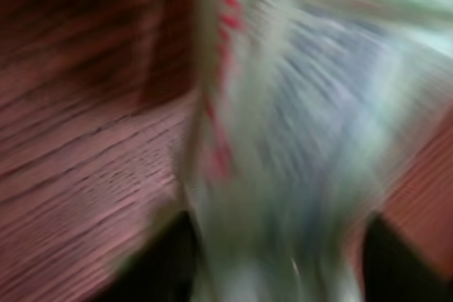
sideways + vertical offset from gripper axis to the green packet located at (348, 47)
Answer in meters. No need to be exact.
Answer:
0.03 meters right / 0.02 meters up.
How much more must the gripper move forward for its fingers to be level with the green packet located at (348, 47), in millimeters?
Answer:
Approx. 91 millimeters.
